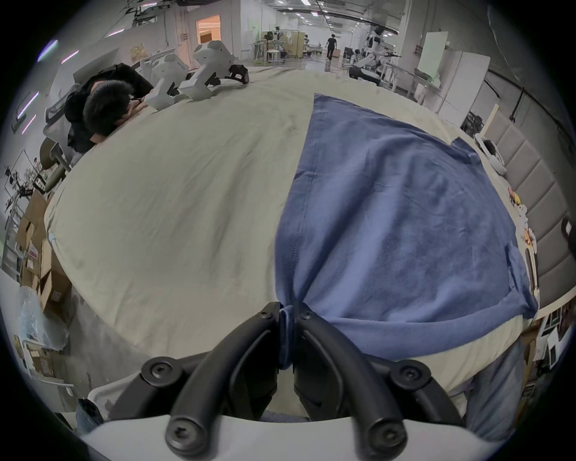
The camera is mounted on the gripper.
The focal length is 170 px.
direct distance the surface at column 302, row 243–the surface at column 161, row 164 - 7.9 inches
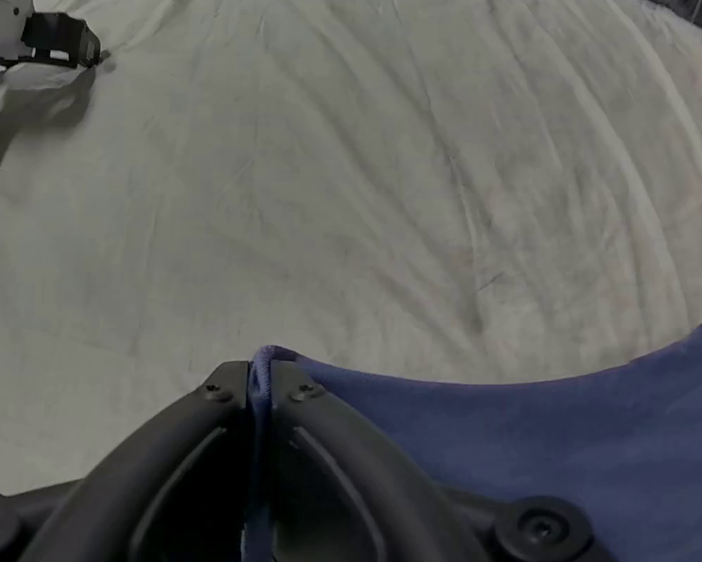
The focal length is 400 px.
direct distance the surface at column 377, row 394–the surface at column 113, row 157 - 9.5 inches
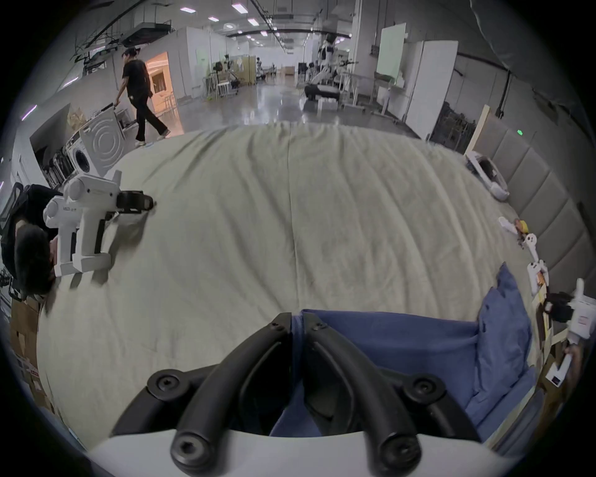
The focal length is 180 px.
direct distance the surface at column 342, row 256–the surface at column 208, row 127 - 119.3 inches
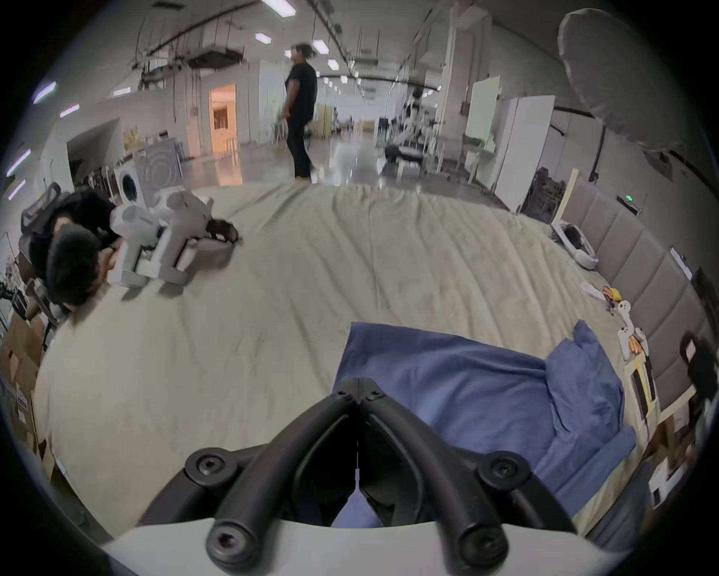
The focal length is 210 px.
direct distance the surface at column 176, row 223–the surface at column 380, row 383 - 17.2 inches
